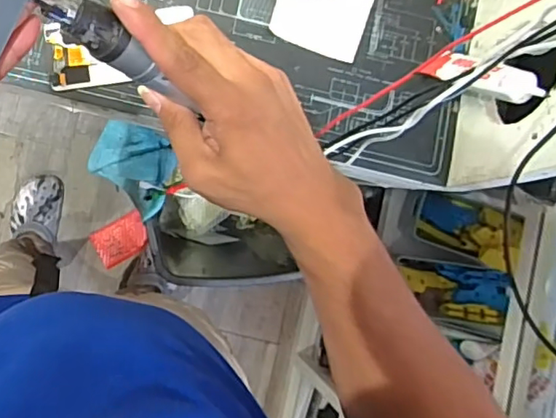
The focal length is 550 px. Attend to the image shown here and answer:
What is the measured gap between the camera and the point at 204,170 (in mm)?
322

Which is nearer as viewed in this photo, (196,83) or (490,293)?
(196,83)

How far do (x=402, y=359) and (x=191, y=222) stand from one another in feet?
2.726

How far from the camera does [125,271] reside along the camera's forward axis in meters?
1.299

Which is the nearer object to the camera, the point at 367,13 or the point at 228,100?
the point at 228,100

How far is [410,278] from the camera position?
1147 mm

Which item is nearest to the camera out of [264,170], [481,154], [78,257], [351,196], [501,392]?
[264,170]

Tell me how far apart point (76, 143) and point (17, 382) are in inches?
41.79

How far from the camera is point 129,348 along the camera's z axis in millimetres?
316

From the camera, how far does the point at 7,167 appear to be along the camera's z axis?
120.9 cm

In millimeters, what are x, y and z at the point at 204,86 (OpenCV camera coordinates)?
(-40, -67, 294)

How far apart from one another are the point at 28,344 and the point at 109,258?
1.012 m

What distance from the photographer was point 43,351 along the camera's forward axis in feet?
0.967

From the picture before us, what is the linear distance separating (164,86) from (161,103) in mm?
29

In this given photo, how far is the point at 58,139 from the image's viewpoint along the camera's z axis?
1232 millimetres

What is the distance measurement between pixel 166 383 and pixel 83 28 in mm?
190

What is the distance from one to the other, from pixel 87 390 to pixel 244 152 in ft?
0.481

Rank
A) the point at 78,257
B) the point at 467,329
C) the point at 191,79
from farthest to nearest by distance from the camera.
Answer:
1. the point at 78,257
2. the point at 467,329
3. the point at 191,79

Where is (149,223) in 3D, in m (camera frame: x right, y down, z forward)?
(-0.199, 0.022, 0.842)

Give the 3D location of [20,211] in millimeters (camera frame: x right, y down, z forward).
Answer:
(-586, 13, 1183)

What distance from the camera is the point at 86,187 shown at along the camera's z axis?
4.114 feet

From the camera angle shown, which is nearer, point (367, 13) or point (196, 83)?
point (196, 83)

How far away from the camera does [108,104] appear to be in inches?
21.44
